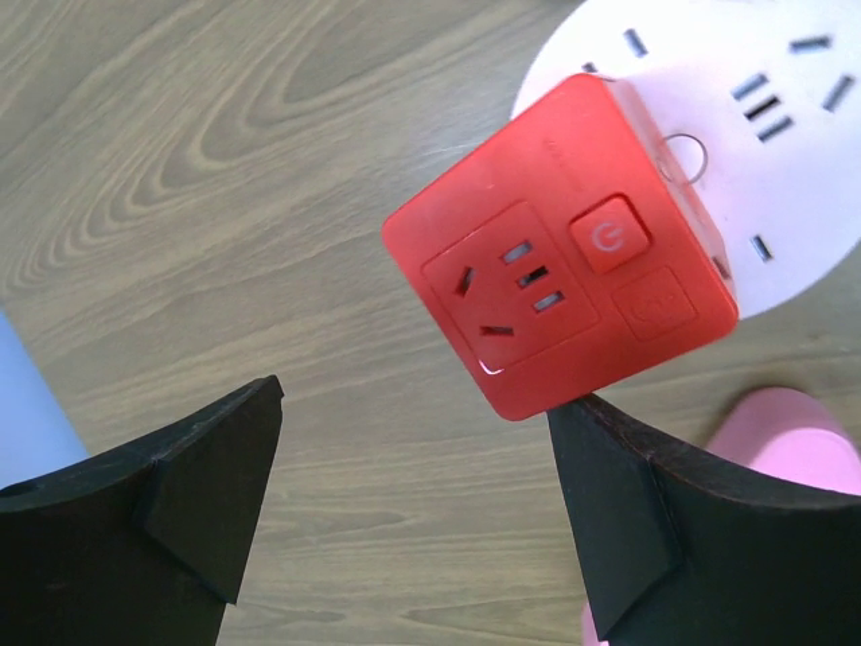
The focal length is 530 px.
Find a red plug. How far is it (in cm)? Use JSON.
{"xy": [567, 265], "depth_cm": 9.9}
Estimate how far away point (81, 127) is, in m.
0.276
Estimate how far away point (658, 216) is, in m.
0.092
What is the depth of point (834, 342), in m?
0.172
